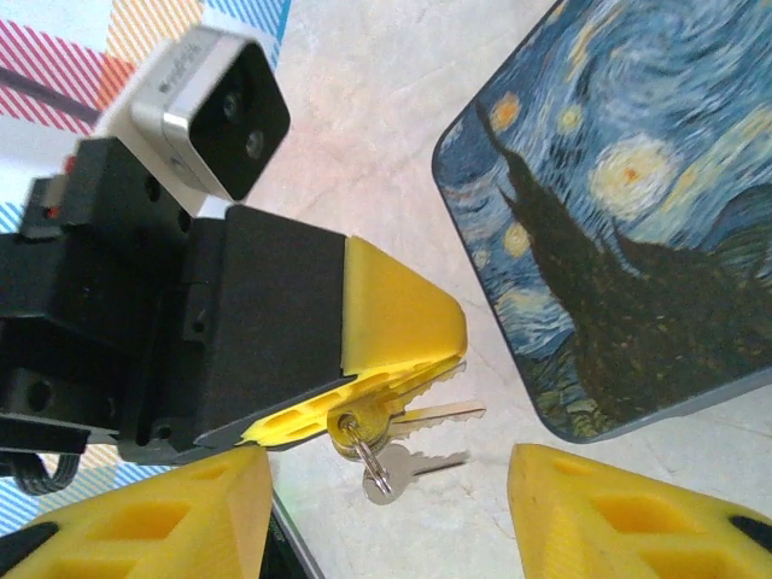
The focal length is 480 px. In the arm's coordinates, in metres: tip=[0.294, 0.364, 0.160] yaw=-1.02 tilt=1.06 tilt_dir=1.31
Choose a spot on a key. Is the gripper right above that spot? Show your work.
Key: at (434, 416)
Spot straight below the gripper: (581, 444)
Error right in the image: about -0.025 m
Error up in the image: about 0.009 m
Image right, in the arm's axes = (cos(yaw), sin(yaw)) = (cos(-1.02), sin(-1.02)) = (0.523, -0.852)
Image up, in the arm's axes = (-sin(yaw), cos(yaw)) = (0.852, 0.523)
Move = error right * image right + error up * image up = -0.025 * (0.523, -0.852) + 0.009 * (0.852, 0.523) = (-0.005, 0.026) m
New position = tip + move = (0.294, 0.364) + (-0.005, 0.026) = (0.289, 0.390) m
Length of the move = sqrt((-0.005)^2 + 0.026^2) = 0.026 m
Lined up (within 0.02 m)? 0.026 >= 0.02, so no
